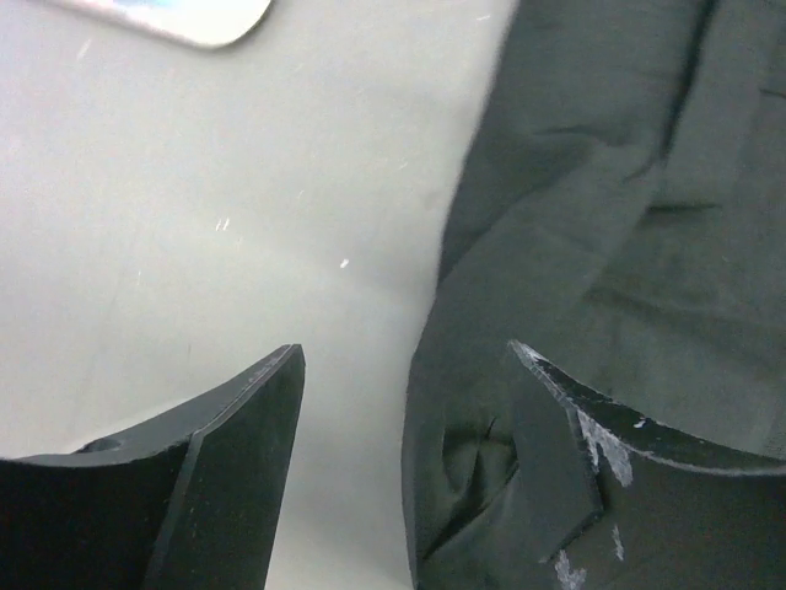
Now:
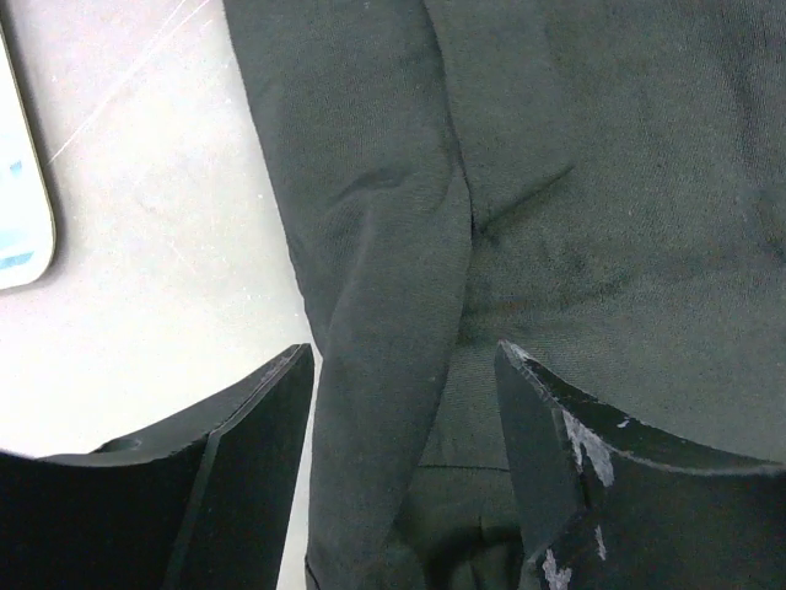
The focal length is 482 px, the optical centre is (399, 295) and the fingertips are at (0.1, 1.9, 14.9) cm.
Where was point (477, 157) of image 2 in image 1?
[672, 162]
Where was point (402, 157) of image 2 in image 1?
[625, 127]
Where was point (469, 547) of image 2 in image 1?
[478, 437]
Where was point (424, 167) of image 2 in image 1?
[637, 144]
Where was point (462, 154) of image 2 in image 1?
[669, 153]
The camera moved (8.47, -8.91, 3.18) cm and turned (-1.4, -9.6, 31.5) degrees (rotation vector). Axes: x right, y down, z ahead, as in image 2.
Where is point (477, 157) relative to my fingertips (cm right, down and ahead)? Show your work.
Same point in image 1: (672, 162)
Lens distortion: small
With the camera's turn undone = (672, 162) rotated by (1.4, 9.6, -31.5) degrees = (658, -25)
Disparity in y = -25 - 157 = -182 px
Pixels from centre = -25 - 295 = -320 px
Depth = (focal length · move down - pixels from centre · move ahead) / disparity = (482 · (-8.91) - (-320) · 3.18) / (-182) = (-4294.62 - (-1017.6)) / (-182) = -3277.02 / (-182) = 18.0 cm
Right of the camera = (x - centre x) · depth / focal length = (477 - 399) · 18.0 / 482 = 2.9 cm
Down from the camera = (y - centre y) · depth / focal length = (157 - 295) · 18.0 / 482 = -5.2 cm
Offset = (right, down, depth) - fingertips = (2.9, -5.2, 18.0) - (0.1, 1.9, 14.9) = (2.8, -7.1, 3.1) cm
If I closed now, would that point be between the fingertips? no
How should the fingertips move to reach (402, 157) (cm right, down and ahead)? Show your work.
Same point in image 1: (625, 127)
Lens distortion: small
With the camera's turn undone = (625, 127) rotated by (1.4, 9.6, -31.5) degrees = (590, -25)
Disparity in x = 590 - 402 = 188 px
Pixels from centre = 590 - 399 = 191 px
Depth = (focal length · move right - pixels from centre · move ahead) / disparity = (482 · 8.47 - 191 · 3.18) / 188 = (4082.54 - 607.38) / 188 = 3475.16 / 188 = 18.5 cm
Right of the camera = (x - centre x) · depth / focal length = (402 - 399) · 18.5 / 482 = 0.1 cm
Down from the camera = (y - centre y) · depth / focal length = (157 - 295) · 18.5 / 482 = -5.3 cm
Offset = (right, down, depth) - fingertips = (0.1, -5.3, 18.5) - (0.1, 1.9, 14.9) = (0.0, -7.2, 3.6) cm
If I closed now, would that point be between the fingertips? no
